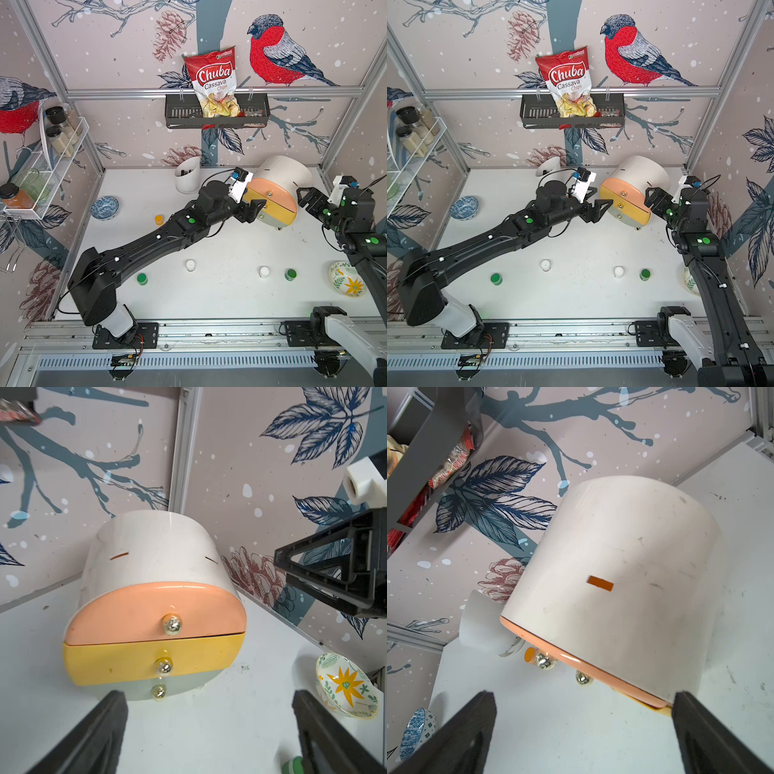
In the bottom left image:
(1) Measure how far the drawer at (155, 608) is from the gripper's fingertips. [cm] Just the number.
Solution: 15.6
